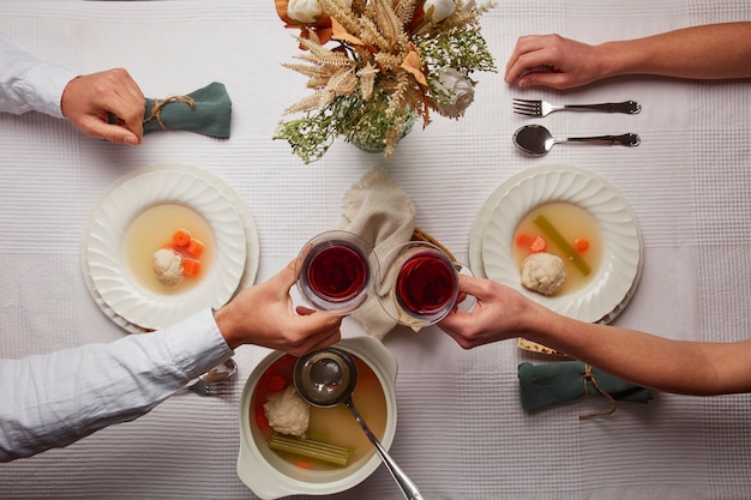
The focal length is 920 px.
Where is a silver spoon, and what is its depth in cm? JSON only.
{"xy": [547, 140], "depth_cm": 134.6}
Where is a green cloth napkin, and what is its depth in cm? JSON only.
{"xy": [571, 385], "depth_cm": 132.3}
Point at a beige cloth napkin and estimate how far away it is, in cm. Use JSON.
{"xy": [379, 230], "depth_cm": 130.1}
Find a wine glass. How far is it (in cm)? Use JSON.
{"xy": [421, 284], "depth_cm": 119.5}
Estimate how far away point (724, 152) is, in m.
1.372
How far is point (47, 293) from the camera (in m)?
1.337
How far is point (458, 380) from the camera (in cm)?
133.2
